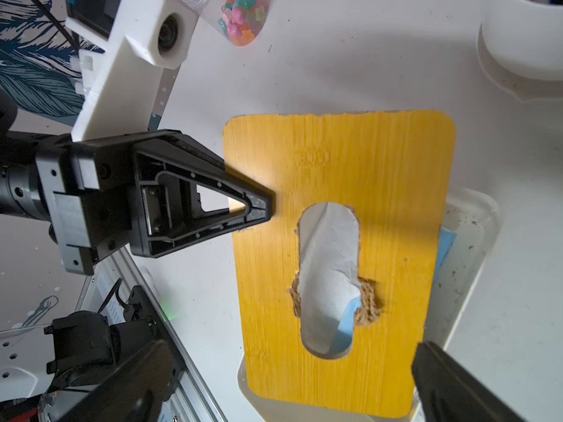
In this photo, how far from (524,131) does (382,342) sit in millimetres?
198

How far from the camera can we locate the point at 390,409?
0.18 metres

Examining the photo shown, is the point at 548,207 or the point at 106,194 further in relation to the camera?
the point at 548,207

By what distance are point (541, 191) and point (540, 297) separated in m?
0.08

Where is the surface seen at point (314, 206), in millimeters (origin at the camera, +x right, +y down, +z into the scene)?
(19, -3, 153)

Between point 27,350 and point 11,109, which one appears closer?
point 11,109

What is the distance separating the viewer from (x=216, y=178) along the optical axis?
14.2 centimetres

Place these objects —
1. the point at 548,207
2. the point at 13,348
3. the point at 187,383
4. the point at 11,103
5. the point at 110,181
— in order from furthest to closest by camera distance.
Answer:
1. the point at 187,383
2. the point at 13,348
3. the point at 548,207
4. the point at 11,103
5. the point at 110,181

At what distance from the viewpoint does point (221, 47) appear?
46.2 centimetres

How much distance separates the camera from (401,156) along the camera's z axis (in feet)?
0.43

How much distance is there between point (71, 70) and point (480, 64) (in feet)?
2.08

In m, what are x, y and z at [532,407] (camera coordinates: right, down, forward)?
(0.185, 0.135, 0.191)

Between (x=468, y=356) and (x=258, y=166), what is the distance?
22.7 cm

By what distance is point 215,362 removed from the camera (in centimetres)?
38.7

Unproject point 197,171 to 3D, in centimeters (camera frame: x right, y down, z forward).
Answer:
(-4.4, -2.0, 14.0)

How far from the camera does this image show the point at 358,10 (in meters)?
0.31

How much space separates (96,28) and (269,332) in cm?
18.7

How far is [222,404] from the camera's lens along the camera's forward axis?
1.214 ft

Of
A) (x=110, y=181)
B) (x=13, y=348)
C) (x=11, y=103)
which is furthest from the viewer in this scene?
(x=13, y=348)

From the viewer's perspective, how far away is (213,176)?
14.2 centimetres

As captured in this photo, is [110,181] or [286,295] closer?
[110,181]

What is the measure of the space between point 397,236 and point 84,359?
1.391 ft

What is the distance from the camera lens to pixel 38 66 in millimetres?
462
